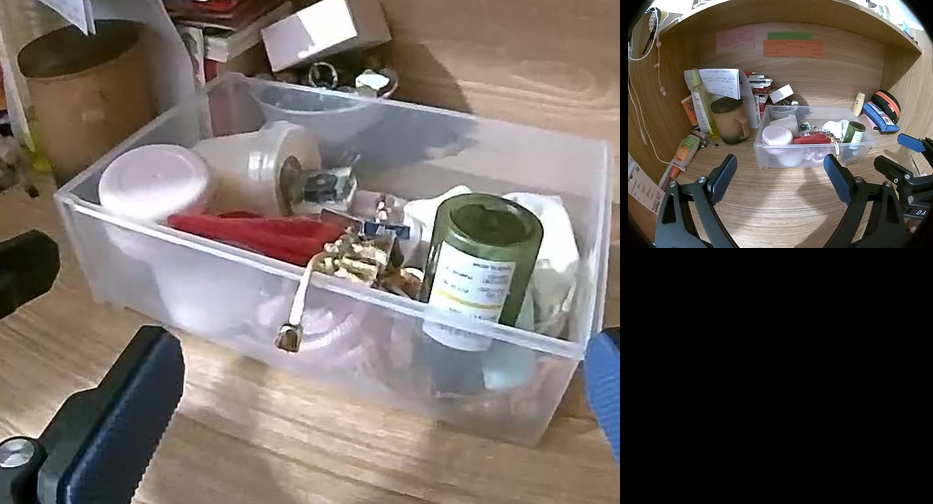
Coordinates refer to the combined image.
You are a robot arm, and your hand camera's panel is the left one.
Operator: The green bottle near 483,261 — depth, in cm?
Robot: Roughly 18.6 centimetres
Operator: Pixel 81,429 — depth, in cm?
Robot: Roughly 8.3 centimetres
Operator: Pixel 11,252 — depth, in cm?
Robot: Roughly 13.7 centimetres
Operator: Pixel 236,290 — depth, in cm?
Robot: Roughly 24.4 centimetres
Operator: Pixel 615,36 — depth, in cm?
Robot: Roughly 34.2 centimetres
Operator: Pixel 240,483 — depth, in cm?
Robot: Roughly 22.8 centimetres
